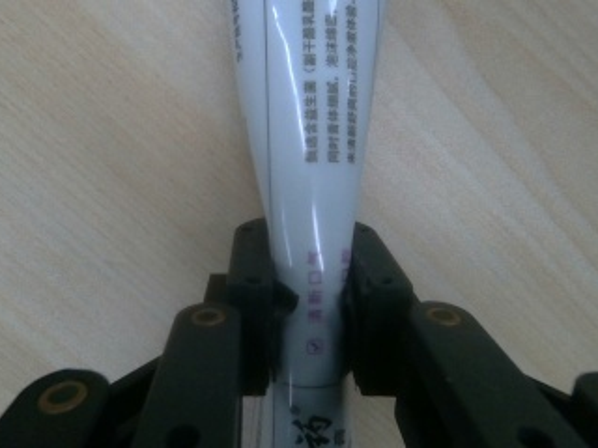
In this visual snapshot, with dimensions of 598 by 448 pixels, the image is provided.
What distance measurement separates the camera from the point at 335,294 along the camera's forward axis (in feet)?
0.27

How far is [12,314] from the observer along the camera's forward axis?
0.11 meters

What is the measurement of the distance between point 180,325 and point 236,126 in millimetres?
64

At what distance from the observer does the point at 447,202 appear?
12.0cm

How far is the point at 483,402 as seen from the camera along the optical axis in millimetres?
53

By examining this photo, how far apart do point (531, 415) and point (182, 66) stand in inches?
4.13

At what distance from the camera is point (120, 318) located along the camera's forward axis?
0.381 feet

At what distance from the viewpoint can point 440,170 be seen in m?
0.12

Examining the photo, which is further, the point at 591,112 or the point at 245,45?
the point at 591,112

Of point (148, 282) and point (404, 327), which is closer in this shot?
point (404, 327)

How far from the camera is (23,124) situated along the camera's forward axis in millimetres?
105

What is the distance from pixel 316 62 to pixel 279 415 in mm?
71

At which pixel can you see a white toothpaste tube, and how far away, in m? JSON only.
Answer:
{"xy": [316, 150], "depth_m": 0.075}

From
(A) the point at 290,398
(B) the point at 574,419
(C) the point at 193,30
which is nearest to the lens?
(B) the point at 574,419

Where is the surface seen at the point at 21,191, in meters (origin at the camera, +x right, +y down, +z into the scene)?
(-0.078, -0.009, 0.108)

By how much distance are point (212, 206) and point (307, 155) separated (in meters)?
0.05

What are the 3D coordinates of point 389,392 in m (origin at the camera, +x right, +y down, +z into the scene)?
(0.017, 0.032, 0.079)

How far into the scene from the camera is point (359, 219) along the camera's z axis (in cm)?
11.9
